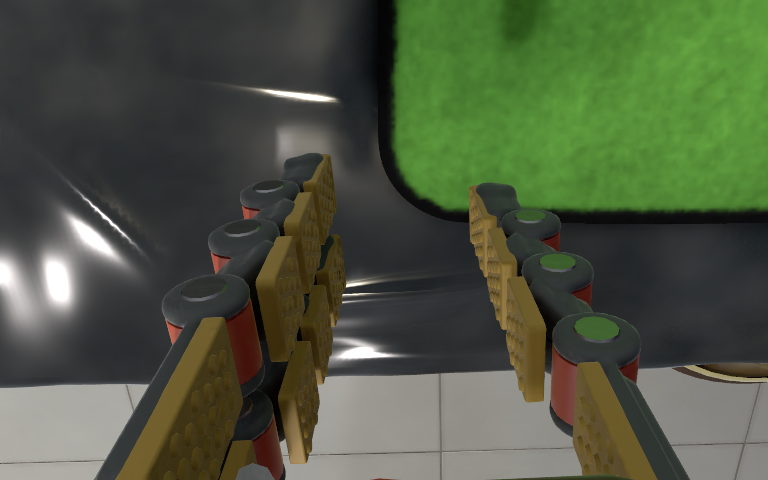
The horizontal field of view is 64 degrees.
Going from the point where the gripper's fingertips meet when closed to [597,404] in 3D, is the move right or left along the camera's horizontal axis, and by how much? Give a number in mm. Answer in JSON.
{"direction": "right", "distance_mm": 26}

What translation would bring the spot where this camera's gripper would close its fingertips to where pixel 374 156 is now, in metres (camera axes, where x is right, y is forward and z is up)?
(-0.010, 0.079, 0.036)

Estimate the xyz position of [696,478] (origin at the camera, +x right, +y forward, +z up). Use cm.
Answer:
(64.3, 125.6, -49.1)

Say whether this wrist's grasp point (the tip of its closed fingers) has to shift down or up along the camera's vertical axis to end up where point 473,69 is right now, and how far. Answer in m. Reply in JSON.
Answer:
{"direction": "up", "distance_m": 0.066}

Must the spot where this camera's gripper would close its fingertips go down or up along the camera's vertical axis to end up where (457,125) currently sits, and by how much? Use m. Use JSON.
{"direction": "up", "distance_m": 0.046}

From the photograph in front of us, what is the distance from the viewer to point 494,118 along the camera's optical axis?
0.24 m

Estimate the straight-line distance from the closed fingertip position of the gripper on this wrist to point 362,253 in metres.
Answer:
0.10

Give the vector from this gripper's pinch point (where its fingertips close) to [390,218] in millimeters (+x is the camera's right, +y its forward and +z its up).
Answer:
(-3, 90, 11)

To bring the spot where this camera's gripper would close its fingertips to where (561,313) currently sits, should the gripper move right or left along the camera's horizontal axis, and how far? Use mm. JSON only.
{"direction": "right", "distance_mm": 28}

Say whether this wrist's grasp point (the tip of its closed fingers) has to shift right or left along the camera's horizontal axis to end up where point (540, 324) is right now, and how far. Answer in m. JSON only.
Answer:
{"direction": "right", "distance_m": 0.023}

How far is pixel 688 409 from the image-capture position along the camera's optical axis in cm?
118.0

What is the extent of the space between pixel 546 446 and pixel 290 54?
1.16 metres

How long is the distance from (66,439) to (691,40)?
1.35 metres

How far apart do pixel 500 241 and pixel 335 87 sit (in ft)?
0.39

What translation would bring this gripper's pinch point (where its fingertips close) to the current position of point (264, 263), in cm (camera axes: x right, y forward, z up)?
(-2.8, -5.3, -0.3)

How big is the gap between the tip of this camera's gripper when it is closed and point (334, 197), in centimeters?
2.8

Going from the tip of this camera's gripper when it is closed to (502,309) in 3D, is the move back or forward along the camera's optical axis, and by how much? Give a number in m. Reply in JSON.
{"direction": "back", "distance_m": 0.028}

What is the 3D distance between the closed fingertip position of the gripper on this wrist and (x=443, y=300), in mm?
110

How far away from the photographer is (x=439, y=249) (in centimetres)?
26.5

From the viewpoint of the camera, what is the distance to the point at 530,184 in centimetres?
24.7
